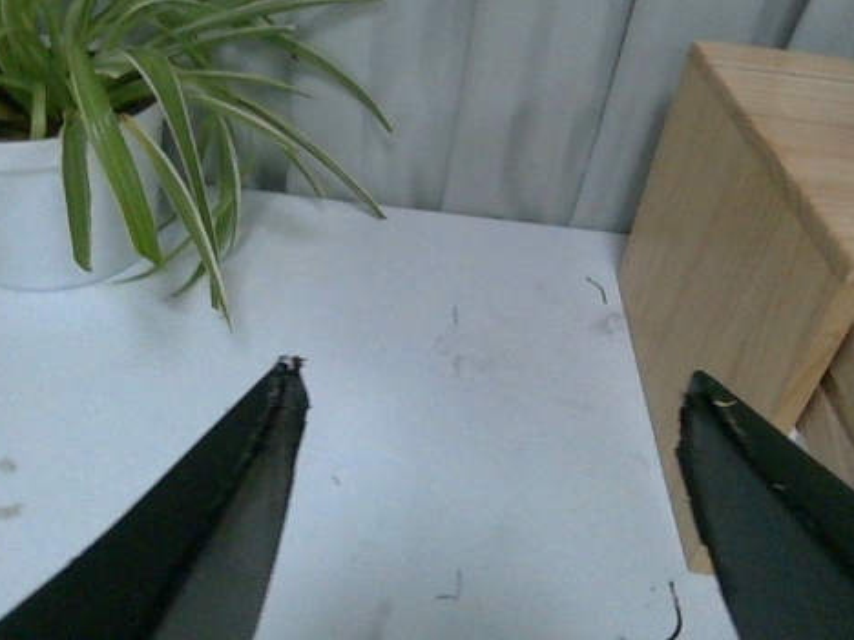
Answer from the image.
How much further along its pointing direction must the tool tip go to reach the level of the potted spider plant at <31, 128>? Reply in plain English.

0.323 m or so.

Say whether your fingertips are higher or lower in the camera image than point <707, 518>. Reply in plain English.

The fingertips are higher in the camera image.

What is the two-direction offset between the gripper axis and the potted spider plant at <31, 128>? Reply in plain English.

The alignment correction needed for the potted spider plant at <31, 128> in the gripper frame is 0.237 m to the left and 0.103 m down.

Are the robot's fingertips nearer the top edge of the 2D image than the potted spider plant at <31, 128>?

No.

